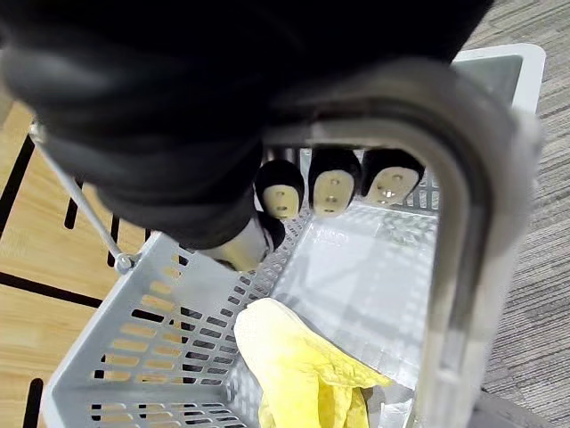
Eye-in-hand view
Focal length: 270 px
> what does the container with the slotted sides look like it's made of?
light grey plastic
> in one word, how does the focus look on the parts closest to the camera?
blurry
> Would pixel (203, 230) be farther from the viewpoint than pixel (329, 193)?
No
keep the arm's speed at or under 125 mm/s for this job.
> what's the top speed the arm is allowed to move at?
125 mm/s
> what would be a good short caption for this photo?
gripper reaching over a basket
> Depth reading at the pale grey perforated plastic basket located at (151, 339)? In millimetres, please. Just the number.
239
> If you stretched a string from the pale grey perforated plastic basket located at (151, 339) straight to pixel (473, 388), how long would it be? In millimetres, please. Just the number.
239
